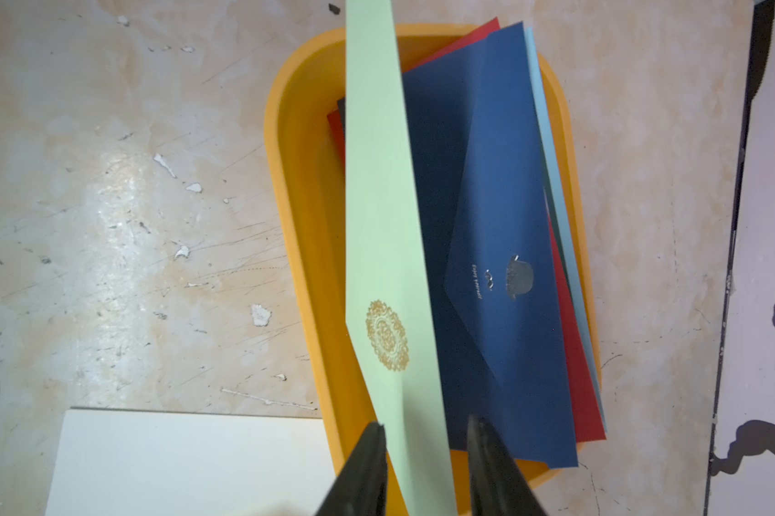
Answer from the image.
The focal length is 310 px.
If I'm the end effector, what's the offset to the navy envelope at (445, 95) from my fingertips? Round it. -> Right: 0 inches, up: 4 inches and forward: 4 inches.
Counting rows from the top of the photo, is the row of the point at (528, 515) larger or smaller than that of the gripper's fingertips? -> Larger.
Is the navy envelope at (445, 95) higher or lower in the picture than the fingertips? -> Higher.
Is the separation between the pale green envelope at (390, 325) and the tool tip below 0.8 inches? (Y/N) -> N.
